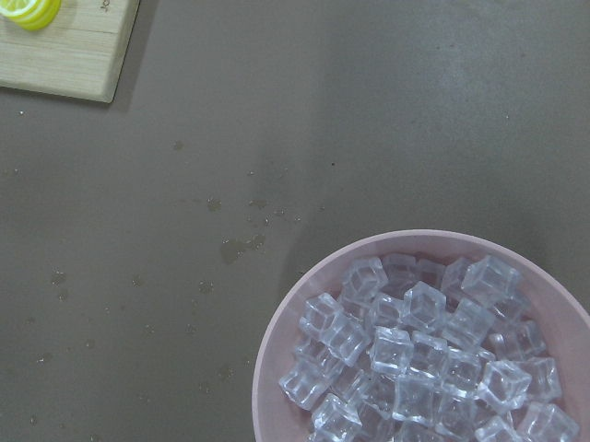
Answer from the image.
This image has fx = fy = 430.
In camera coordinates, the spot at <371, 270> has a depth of 285mm.
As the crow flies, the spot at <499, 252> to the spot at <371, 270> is 80mm.
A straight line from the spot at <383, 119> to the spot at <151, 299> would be 259mm long.
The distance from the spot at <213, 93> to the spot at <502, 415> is 343mm.
